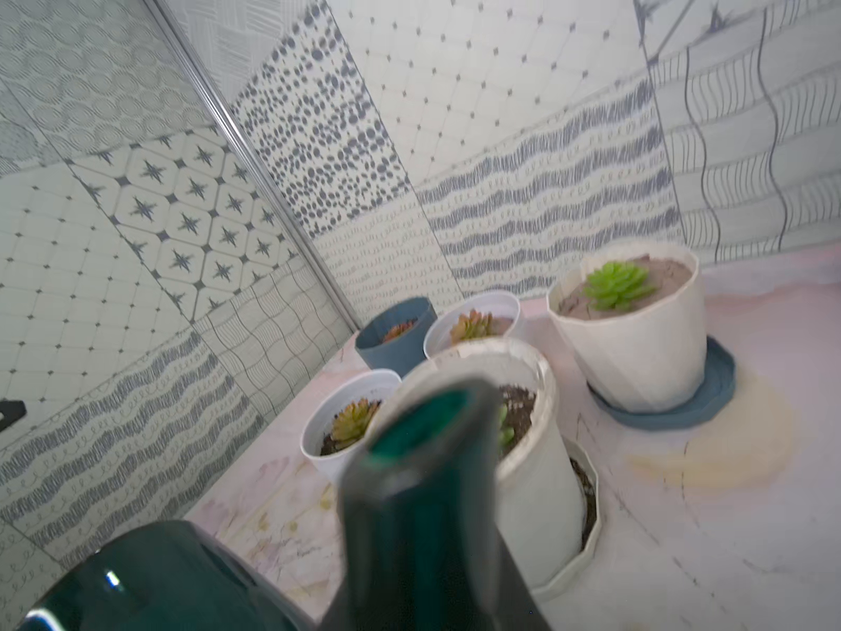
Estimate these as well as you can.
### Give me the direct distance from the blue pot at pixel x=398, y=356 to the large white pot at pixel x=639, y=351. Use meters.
0.300 m

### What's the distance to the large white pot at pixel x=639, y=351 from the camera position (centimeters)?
30.7 cm

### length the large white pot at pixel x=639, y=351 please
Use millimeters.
172 mm

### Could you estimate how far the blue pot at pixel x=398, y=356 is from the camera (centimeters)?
50.2 cm

